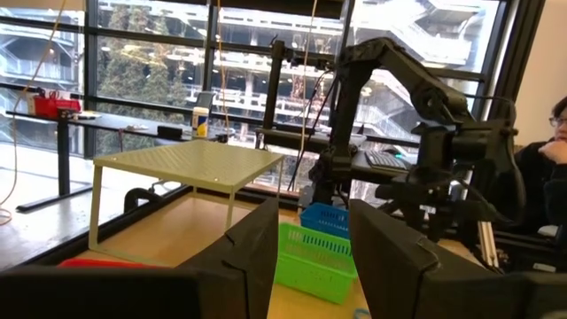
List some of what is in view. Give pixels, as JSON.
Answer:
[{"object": "person", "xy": [553, 168]}]

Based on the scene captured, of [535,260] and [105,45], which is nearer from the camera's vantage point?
[535,260]

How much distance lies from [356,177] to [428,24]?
231.2 centimetres

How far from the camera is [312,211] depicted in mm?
627

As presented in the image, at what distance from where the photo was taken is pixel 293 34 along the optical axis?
9.725ft

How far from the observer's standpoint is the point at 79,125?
6.541ft

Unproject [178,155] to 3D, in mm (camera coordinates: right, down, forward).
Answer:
(-195, -12, 519)

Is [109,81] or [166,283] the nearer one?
[166,283]

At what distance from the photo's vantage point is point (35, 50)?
328.2 cm

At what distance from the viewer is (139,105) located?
10.795 feet

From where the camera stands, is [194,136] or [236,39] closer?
[194,136]

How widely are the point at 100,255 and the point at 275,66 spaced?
102.8cm

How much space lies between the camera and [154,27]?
10.342 ft

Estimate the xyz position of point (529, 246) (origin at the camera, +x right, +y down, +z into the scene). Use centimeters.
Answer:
(58.0, 20.1, 67.7)

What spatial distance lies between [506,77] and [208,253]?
77.4 cm

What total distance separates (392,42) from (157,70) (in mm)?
3197

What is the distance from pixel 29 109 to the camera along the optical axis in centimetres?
221.7

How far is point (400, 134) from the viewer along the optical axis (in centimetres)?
274.9
